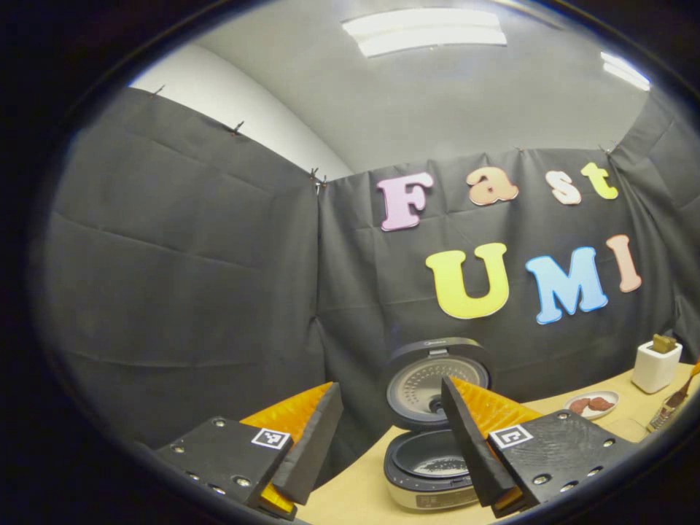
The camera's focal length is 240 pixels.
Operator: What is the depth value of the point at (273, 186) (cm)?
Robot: 110.3cm.
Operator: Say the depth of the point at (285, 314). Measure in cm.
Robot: 97.2cm.
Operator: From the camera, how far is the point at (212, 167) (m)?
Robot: 0.769m.
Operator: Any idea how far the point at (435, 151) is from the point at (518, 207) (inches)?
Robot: 94.6in.
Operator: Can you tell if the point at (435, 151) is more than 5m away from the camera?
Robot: No.
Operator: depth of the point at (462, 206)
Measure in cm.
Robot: 99.8cm.
